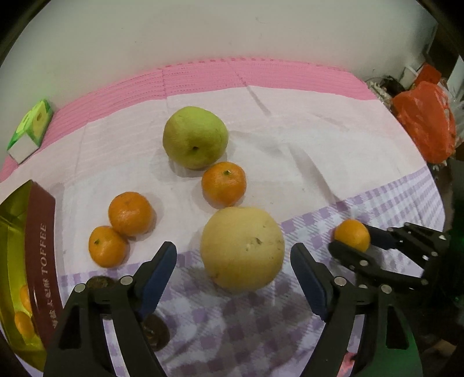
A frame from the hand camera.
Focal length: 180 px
Depth-wise, of the large yellow pear seen at (242,248) and the green pear seen at (195,136), the nearer is the large yellow pear.
